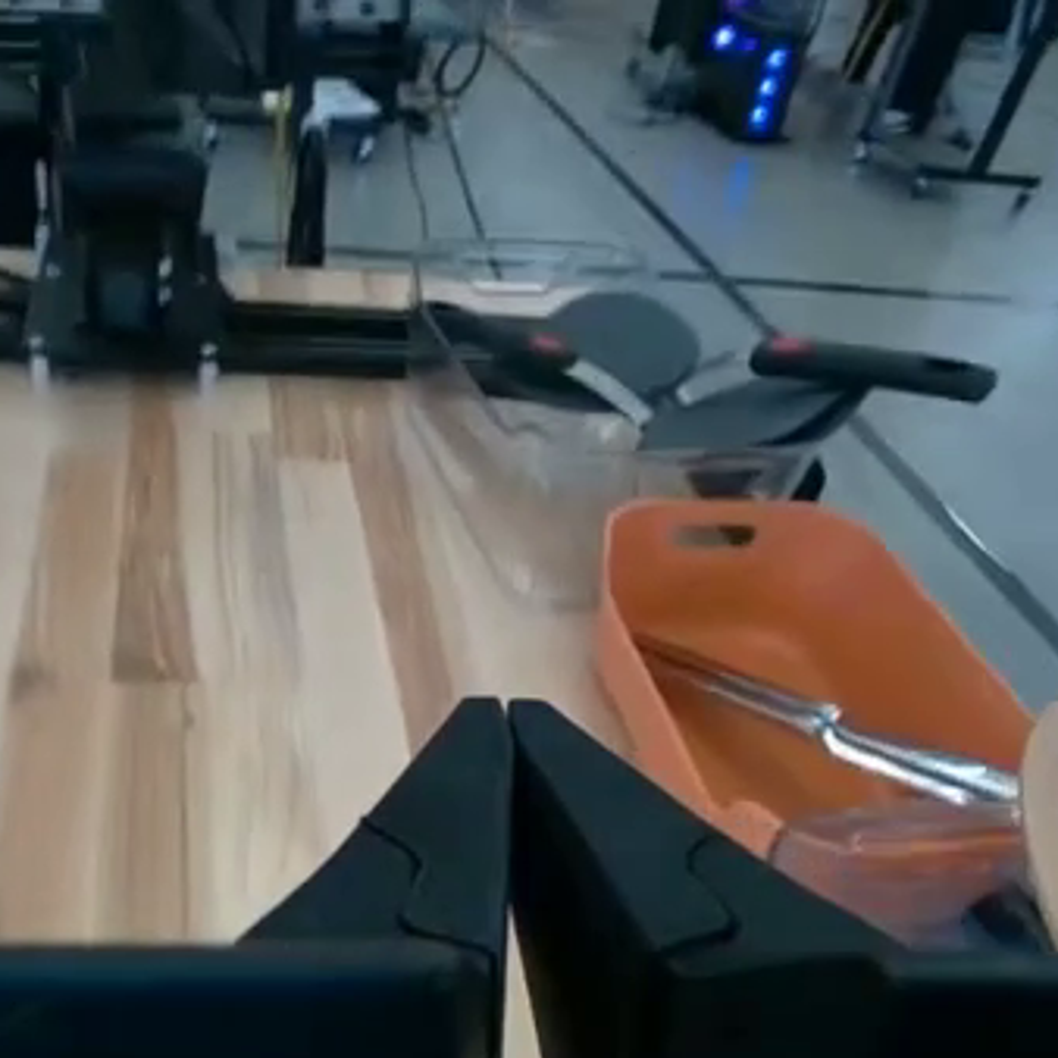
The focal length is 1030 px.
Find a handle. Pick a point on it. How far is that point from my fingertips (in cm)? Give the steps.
Where the fingertips would meet: pixel (513, 742), depth ≈ 10.9 cm
Handle: pixel (837, 364), depth ≈ 51.6 cm
Forward = object depth - fingertip depth = 51.6 - 10.9 = 40.7 cm
Right of the fingertips ≈ 20.4 cm
Down from the fingertips ≈ -12.2 cm
Distance = √(forward² + right² + down²) = √(40.7² + 20.4² + (-12.2)²) = 47.1 cm
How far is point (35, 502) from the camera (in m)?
0.556
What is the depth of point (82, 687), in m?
0.458
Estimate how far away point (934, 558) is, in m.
2.272
